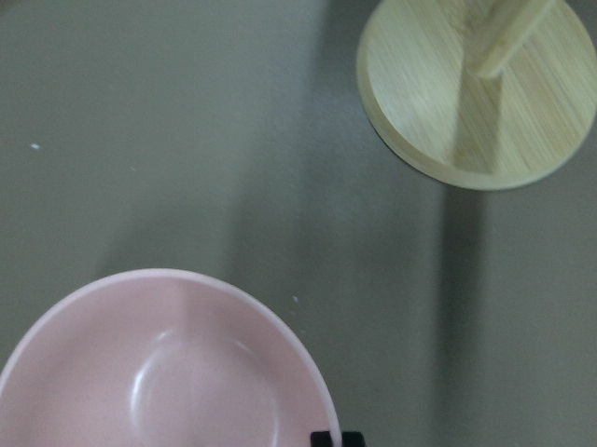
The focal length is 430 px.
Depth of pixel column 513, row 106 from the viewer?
26.0 cm
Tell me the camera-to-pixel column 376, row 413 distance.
23.2 cm
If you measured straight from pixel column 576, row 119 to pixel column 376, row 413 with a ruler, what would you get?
21.0 cm
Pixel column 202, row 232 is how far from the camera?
25.3 cm
